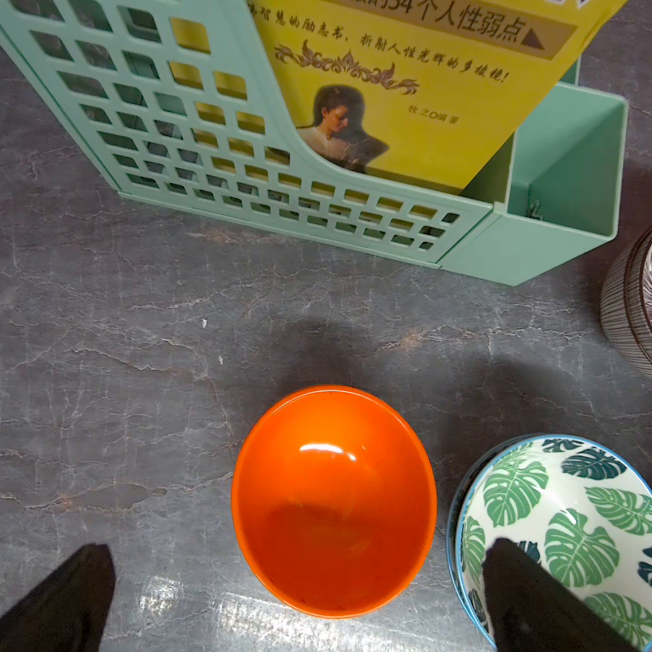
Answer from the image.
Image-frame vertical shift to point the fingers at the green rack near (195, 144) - Up.
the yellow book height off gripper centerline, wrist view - Up 10.6cm.
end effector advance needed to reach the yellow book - 13.5cm.
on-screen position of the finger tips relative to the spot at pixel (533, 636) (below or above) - Above.
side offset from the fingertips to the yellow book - Right 5.1cm.
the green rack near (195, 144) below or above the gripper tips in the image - Above.
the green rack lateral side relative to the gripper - Left.
